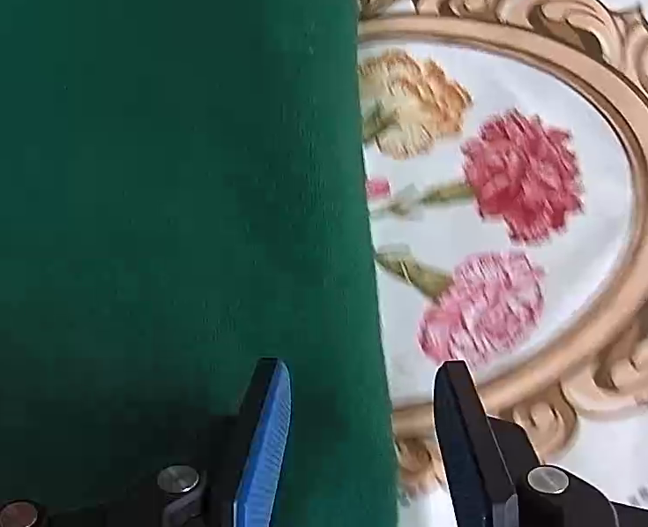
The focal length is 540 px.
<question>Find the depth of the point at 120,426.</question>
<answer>~4.3 in</answer>
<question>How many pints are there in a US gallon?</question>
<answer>There are 8 pints in a US gallon.</answer>
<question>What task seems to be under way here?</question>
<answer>Handling or folding green fabric</answer>
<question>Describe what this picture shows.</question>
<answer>A gripper's two dark jaws are held over a green cloth lying on a white surface printed with carnations inside an ornate tan frame design.</answer>
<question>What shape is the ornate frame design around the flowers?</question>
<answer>It looks rounded, like an oval.</answer>
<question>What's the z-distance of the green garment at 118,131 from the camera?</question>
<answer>~4.9 in</answer>
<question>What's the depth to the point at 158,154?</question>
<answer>~4.8 in</answer>
